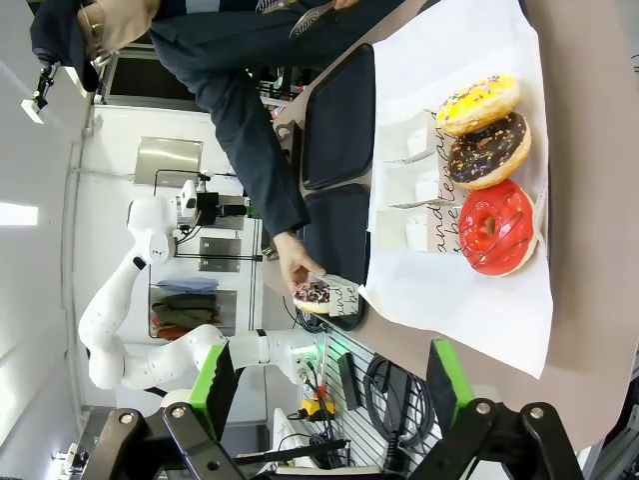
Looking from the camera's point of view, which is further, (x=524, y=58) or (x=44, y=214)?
(x=44, y=214)

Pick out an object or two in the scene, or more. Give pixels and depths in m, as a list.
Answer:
- yellow donut (477, 105): 0.279 m

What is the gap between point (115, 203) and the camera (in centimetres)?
328.1

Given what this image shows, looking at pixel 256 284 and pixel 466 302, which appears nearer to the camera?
pixel 466 302

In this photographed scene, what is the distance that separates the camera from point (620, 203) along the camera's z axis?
0.215m

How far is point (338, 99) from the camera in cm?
65.7

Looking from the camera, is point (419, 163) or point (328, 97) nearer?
point (419, 163)

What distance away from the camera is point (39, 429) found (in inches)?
90.71

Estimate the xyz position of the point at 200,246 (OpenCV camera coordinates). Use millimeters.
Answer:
(-1234, -53, 3818)

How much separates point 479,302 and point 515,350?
0.218ft

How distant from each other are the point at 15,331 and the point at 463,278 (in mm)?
3149

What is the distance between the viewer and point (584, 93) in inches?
9.26

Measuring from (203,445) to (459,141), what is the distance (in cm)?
34.2

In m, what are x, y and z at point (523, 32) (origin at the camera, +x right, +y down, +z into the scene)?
(0.205, -0.214, 0.268)

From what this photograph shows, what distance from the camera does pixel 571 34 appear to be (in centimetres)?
23.3

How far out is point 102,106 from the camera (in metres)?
3.094

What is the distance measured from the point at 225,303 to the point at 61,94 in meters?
2.818

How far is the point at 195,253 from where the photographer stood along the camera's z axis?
3.800 meters
